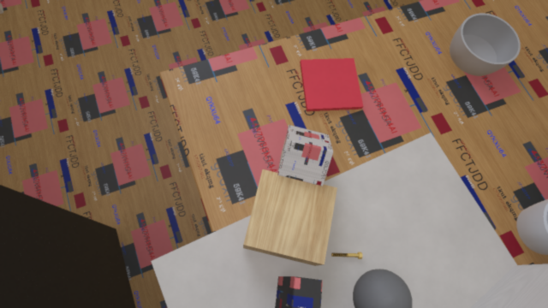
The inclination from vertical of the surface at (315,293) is 90 deg.
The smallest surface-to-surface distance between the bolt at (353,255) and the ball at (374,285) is 0.022 meters.
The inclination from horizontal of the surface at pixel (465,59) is 84 deg.
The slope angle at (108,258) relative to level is 90 deg.
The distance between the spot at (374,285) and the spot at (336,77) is 0.304 meters.
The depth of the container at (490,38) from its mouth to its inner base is 0.041 meters.
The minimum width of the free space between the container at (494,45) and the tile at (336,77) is 0.166 meters.
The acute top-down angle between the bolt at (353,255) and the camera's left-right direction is 1 deg.
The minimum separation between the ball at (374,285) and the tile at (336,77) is 0.232 meters.
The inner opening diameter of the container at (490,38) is 0.090 meters.
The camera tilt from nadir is 20 deg.
